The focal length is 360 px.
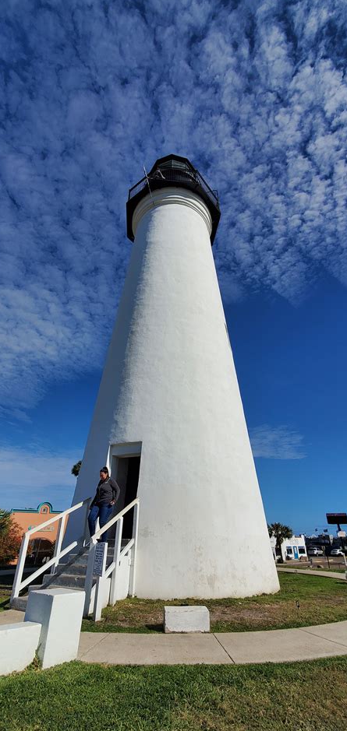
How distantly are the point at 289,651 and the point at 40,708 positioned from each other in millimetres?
2732

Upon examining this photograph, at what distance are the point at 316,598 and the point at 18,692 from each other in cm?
692

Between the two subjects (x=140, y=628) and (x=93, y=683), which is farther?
(x=140, y=628)

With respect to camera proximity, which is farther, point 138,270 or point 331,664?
point 138,270

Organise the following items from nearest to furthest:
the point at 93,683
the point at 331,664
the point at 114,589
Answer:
the point at 93,683 < the point at 331,664 < the point at 114,589

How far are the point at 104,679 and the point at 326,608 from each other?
16.3 feet

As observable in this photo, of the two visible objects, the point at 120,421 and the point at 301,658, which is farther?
the point at 120,421

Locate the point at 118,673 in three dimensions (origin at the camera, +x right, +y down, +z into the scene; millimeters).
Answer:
(-494, 2779, 3303)

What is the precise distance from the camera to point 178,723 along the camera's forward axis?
103 inches

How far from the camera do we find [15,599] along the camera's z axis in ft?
19.1

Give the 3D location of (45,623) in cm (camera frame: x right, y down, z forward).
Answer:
(-122, 246, 349)

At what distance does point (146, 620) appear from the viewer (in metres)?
5.43

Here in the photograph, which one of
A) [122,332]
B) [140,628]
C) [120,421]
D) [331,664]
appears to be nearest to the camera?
[331,664]

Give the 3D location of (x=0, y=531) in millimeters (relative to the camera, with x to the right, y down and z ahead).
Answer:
(-8319, 7933, 17473)

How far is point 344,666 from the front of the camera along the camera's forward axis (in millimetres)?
3666

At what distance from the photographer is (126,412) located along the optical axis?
9049 millimetres

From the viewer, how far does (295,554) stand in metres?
59.5

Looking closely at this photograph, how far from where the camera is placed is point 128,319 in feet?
35.4

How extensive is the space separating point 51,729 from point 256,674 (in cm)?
186

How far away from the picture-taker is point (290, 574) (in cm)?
1359

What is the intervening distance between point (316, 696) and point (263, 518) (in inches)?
255

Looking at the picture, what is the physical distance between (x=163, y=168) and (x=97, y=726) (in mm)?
16592

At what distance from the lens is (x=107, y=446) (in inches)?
351
